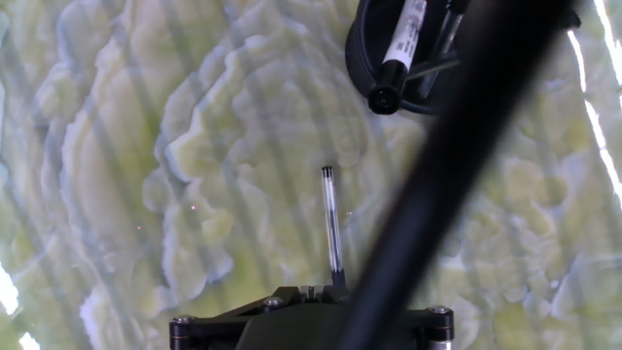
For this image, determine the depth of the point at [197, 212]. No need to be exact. Relative to the camera, the point at [197, 212] sits at a depth of 34 centimetres.
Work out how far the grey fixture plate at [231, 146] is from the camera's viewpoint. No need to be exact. I'd need a view that shows the grey fixture plate, and this one doesn't.
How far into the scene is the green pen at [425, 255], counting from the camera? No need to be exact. I can't see the green pen here.
